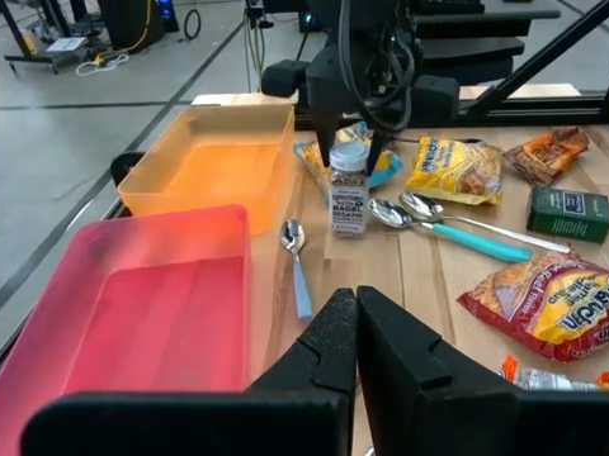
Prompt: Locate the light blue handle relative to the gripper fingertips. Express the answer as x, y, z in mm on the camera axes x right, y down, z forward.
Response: (-29, 17, 356)

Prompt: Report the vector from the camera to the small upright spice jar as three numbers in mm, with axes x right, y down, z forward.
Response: (36, -45, 450)

